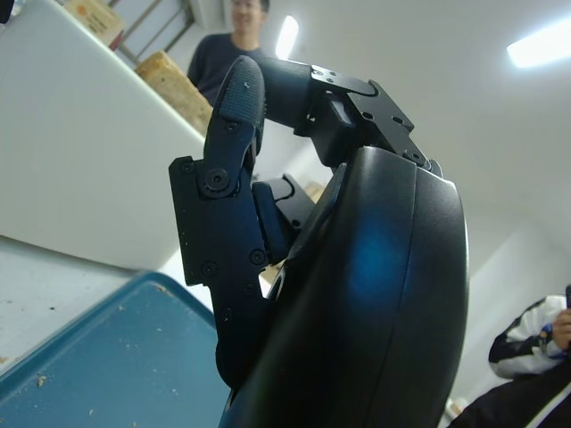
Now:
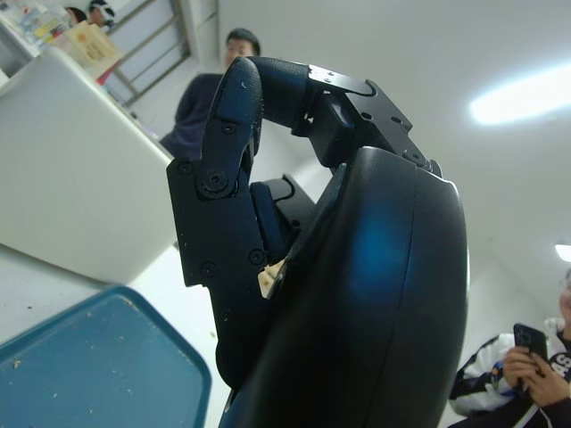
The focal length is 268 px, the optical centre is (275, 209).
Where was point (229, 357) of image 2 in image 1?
on the gripper
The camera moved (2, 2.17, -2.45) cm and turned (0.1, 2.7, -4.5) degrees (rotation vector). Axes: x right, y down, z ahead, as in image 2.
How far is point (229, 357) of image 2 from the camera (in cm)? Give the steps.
Same point in image 1: it moves with the camera, so can't triangulate
Depth ≈ 6.8 cm
